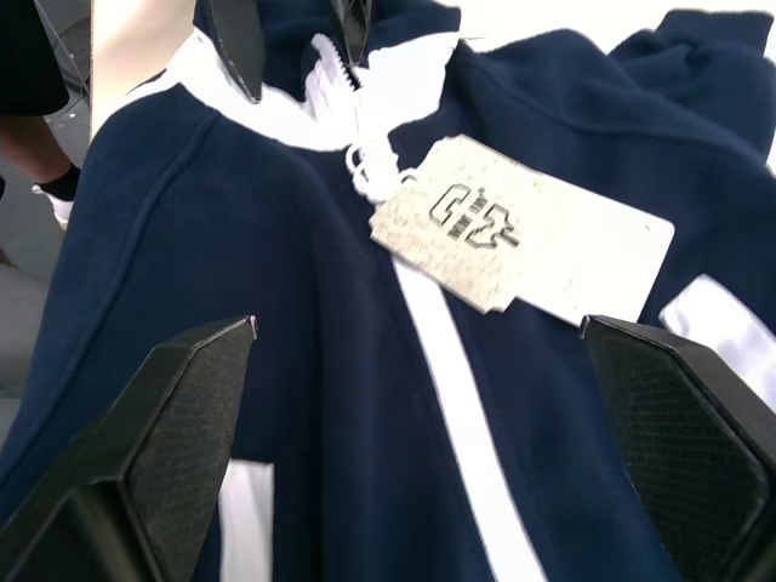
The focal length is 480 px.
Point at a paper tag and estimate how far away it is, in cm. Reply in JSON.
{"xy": [491, 227], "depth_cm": 18.9}
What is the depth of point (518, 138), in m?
0.216
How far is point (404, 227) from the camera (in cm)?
18.7
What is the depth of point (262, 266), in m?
0.173
